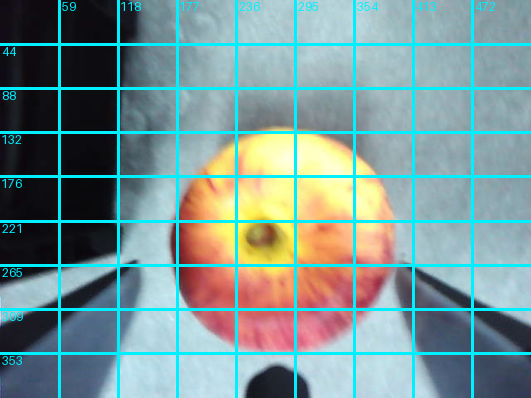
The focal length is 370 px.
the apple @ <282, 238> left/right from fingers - right by 0.3 centimetres
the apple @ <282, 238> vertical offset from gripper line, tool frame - up by 2.4 centimetres
